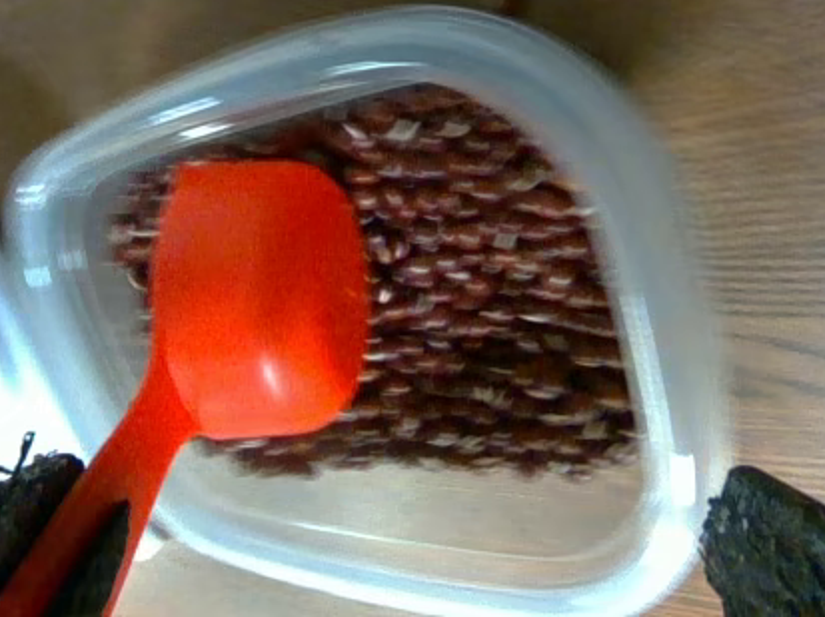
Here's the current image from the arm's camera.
In the gripper's forward direction, the gap from the tips to the orange-red scoop located at column 258, row 296 measures 32 mm.
To point right at the orange-red scoop located at column 258, row 296, I need to shift 27 mm left and 15 mm up.
